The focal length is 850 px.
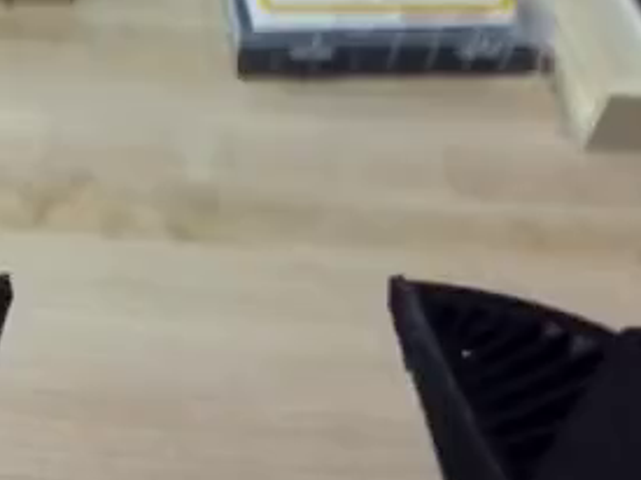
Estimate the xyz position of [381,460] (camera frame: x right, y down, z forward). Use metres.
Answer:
(0.024, 0.091, 0.364)

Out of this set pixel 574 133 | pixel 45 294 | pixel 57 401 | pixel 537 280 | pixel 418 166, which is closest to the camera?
pixel 57 401

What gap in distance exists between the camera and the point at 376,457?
0.36 metres

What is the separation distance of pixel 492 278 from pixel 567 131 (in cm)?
13.4

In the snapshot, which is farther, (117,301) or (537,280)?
(537,280)

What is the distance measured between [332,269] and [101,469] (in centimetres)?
15.1

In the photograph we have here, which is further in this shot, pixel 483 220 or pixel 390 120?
pixel 390 120

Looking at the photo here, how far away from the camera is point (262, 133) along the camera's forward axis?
0.48 meters

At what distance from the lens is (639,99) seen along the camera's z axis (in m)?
0.49

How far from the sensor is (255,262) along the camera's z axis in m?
0.42

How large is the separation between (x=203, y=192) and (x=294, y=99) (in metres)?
0.10

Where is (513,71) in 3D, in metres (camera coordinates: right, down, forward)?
(0.118, -0.106, 0.553)

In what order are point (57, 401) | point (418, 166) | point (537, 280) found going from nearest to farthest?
point (57, 401)
point (537, 280)
point (418, 166)

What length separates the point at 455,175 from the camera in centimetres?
48.5

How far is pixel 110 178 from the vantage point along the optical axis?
44.4 cm

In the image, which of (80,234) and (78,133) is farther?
(78,133)

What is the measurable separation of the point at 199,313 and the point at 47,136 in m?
0.14

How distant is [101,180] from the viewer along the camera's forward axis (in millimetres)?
441

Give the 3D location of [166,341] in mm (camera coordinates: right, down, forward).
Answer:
(-70, 46, 383)

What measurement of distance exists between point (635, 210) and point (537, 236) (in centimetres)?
6.2

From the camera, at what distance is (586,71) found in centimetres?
53.7

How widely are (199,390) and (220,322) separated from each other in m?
0.04

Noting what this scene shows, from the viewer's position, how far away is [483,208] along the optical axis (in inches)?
18.57
